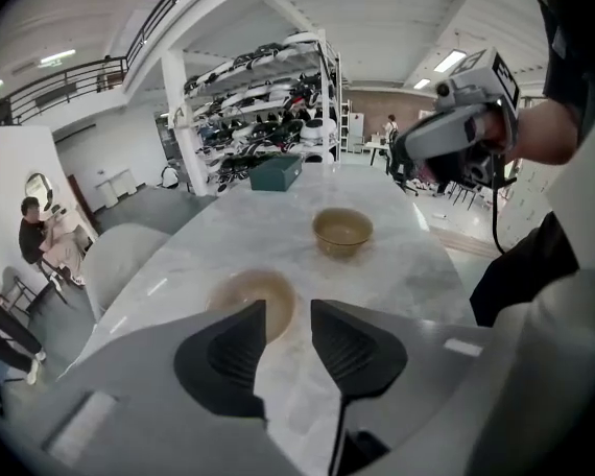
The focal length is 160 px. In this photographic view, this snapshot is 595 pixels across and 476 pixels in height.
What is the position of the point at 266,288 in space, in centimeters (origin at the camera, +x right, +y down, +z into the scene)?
(-4.6, 7.8, 23.5)

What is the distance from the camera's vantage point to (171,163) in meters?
4.312

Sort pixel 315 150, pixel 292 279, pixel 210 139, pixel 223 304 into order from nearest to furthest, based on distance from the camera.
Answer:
1. pixel 223 304
2. pixel 292 279
3. pixel 315 150
4. pixel 210 139

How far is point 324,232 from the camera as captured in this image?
1.113 ft

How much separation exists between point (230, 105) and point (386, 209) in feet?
6.319

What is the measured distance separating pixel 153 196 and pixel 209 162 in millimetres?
2114

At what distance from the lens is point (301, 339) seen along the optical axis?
19.7cm

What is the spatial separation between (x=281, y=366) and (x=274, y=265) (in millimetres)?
173

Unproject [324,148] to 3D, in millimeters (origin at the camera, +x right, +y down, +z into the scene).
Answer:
(246, -791, 1266)

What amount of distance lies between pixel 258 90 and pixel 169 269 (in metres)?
1.807

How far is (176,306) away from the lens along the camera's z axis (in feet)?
0.755

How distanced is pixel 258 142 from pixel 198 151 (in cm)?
115.0

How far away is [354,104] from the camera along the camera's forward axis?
463.5cm

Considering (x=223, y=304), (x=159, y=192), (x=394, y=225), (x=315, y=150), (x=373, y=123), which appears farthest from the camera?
(x=373, y=123)

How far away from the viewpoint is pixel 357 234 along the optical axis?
0.322 m

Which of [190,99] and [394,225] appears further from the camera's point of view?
[190,99]

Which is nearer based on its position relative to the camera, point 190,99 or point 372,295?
point 372,295

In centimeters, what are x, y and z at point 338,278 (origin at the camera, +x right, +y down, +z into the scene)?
(7.2, 7.1, 27.1)

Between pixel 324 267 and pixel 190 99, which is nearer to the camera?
pixel 324 267

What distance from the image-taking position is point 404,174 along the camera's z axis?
2388 mm

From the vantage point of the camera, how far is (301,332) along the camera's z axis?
8.06 inches

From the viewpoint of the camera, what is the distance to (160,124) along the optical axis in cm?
333.2

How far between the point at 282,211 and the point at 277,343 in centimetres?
34.5
